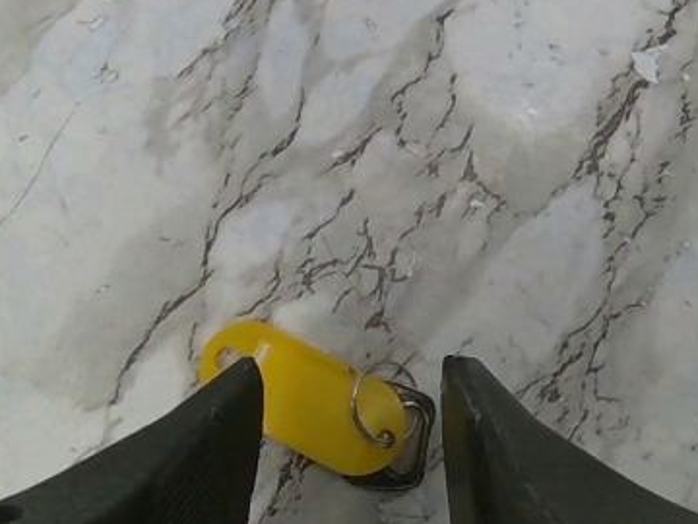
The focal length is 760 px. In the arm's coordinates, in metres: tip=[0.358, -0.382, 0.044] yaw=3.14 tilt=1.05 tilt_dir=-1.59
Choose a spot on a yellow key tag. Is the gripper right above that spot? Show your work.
Yellow key tag: at (336, 416)
Where the gripper would land: (353, 378)
Error right in the picture ≈ -0.004 m
Error up in the picture ≈ -0.008 m
Picture right, in the arm's axes = (cos(yaw), sin(yaw)) = (cos(3.14), sin(3.14)) = (-1.000, 0.002)
Picture up, in the arm's axes = (-sin(yaw), cos(yaw)) = (-0.002, -1.000)
Move = error right · picture right + error up · picture up = -0.004 · (-1.000, 0.002) + (-0.008) · (-0.002, -1.000) = (0.004, 0.008) m
Goal = tip + move = (0.358, -0.382) + (0.004, 0.008) = (0.362, -0.374) m
Distance to move = √(0.004² + 0.008²) = 0.009 m
Lined up (within 0.02 m)? 0.009 < 0.02, so yes
